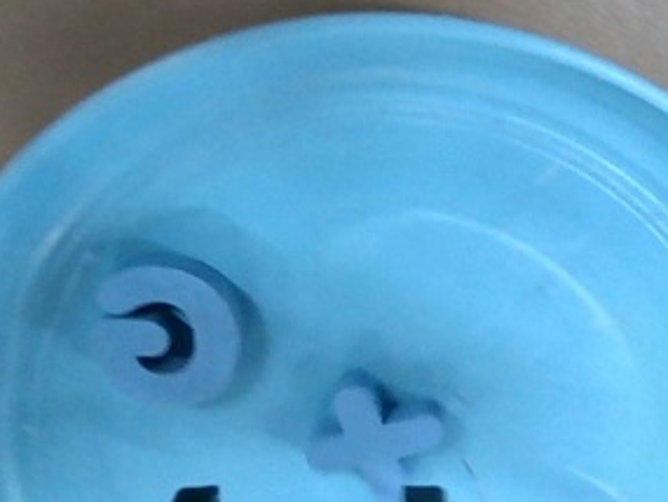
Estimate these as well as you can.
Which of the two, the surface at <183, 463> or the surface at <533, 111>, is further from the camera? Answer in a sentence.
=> The surface at <183, 463> is the more distant one.
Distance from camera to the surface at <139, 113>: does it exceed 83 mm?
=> Yep
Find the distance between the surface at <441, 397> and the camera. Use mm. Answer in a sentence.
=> That's 190 mm.
